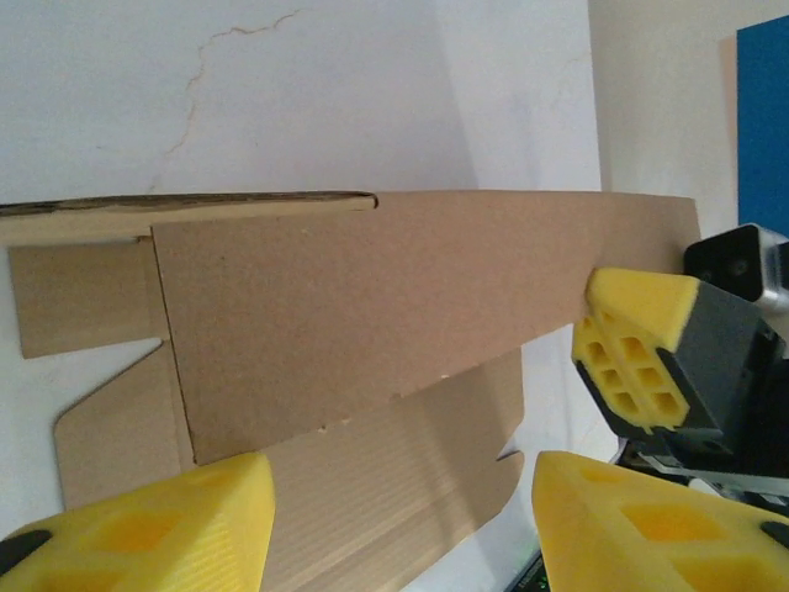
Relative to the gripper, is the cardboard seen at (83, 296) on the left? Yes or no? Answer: Yes
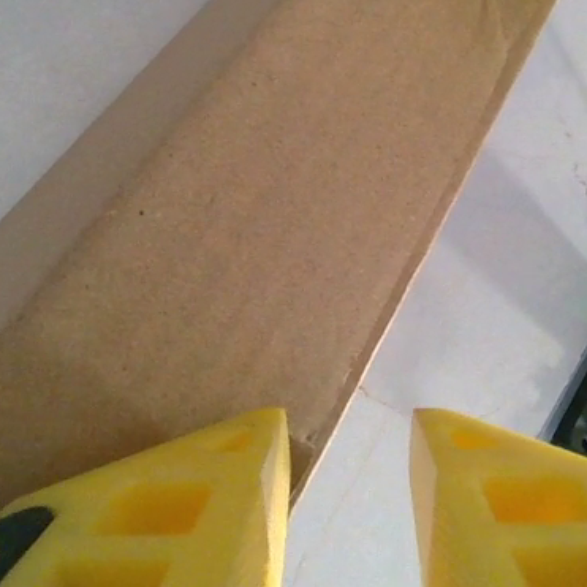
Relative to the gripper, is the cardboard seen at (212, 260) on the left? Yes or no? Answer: Yes
